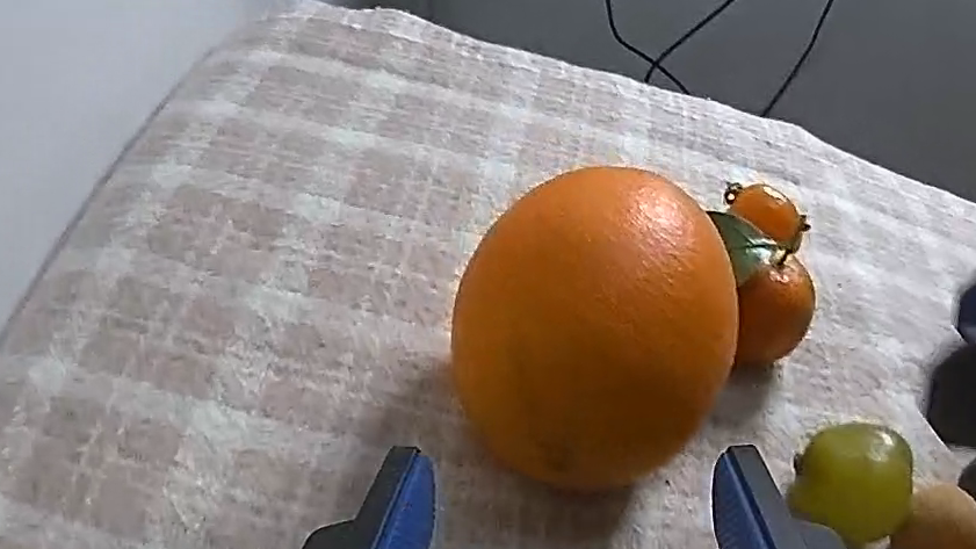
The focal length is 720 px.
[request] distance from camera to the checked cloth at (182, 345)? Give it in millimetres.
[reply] 159
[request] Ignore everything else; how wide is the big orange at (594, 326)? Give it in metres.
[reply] 0.061
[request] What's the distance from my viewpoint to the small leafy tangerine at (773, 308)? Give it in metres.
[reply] 0.197
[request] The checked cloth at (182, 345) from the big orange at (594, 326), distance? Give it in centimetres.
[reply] 10.5
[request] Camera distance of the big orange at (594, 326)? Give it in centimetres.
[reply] 13.5
